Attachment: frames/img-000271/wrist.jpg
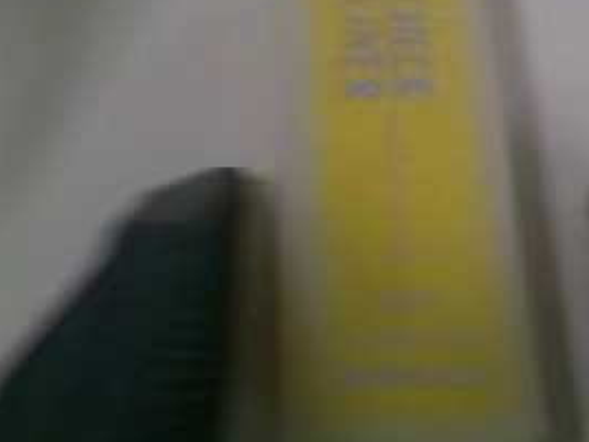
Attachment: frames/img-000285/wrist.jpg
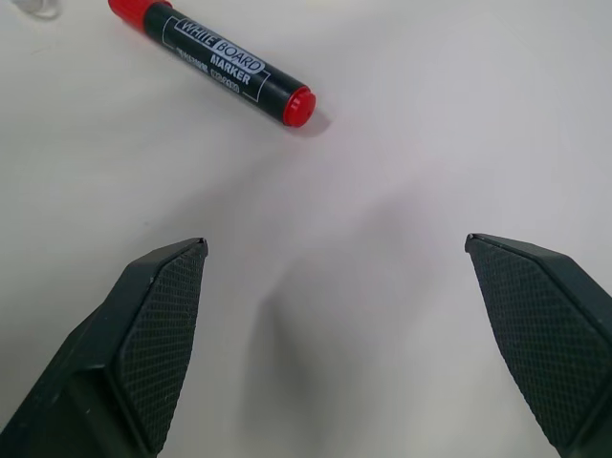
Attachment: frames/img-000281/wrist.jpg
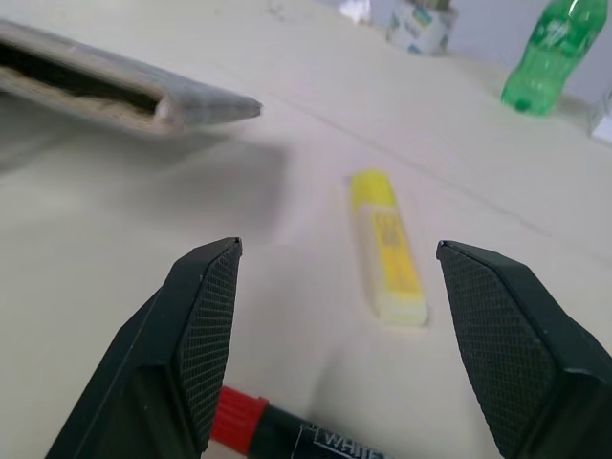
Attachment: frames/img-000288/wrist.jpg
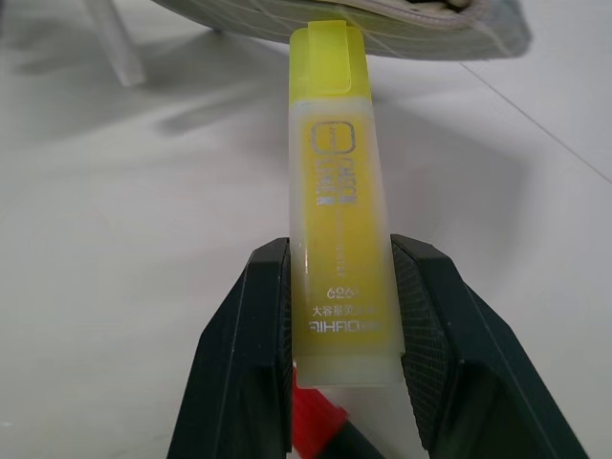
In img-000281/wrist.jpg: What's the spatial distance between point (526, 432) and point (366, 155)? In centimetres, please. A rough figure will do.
25
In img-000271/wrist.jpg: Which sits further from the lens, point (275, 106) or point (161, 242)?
point (275, 106)
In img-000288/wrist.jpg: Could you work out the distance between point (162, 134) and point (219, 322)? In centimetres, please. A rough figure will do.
15
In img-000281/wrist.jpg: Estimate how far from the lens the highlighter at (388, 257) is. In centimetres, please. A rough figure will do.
19
